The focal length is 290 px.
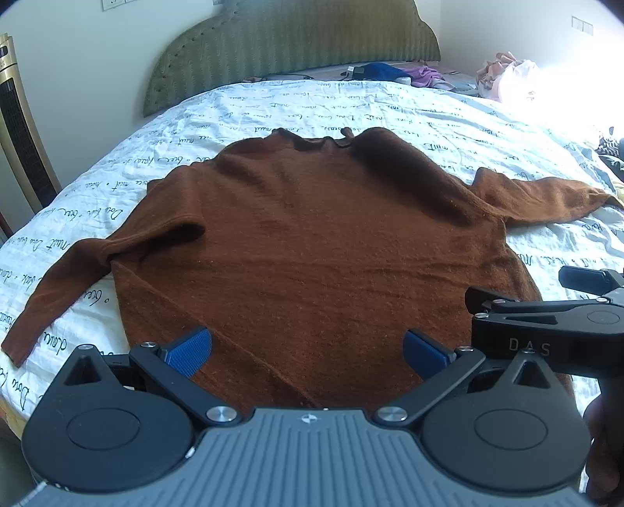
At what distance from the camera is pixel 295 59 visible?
43.74 inches

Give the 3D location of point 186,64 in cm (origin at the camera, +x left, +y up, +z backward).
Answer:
(45.8, 74.5, -84.3)

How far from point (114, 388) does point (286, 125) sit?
52.3cm

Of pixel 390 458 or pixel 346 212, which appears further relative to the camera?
pixel 346 212

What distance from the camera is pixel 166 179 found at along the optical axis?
1.006 ft

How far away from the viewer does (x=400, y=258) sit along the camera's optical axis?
24.6 cm

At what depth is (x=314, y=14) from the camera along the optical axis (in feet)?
3.277

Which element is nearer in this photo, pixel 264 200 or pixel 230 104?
pixel 264 200

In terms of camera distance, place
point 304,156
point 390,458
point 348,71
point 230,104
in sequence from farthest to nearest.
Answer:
1. point 348,71
2. point 230,104
3. point 304,156
4. point 390,458

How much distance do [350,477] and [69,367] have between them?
0.295 feet

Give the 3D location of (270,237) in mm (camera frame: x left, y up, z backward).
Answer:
(35, 23, -275)

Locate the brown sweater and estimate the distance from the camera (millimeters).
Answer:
[312, 242], 268 millimeters

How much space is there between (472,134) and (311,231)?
445mm

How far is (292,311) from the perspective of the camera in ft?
0.697

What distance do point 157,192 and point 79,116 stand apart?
895mm

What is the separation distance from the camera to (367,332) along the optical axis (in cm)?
19.6

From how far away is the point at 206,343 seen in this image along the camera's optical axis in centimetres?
12.8

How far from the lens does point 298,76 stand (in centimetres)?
110.4
